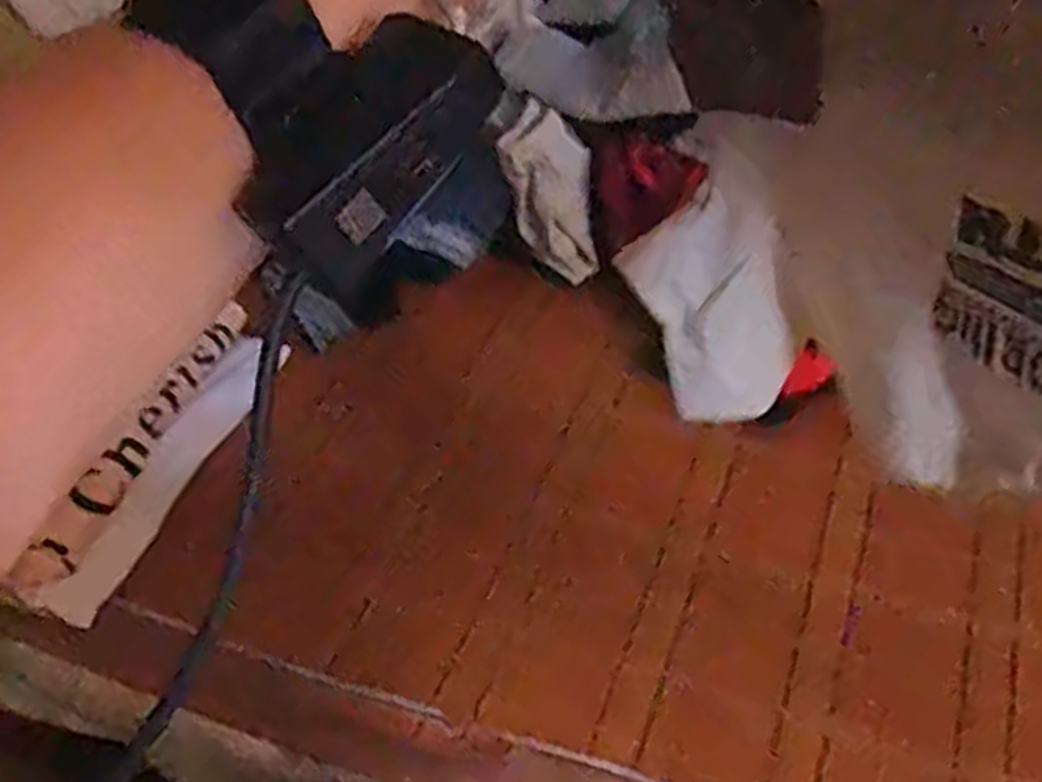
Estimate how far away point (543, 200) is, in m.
0.838
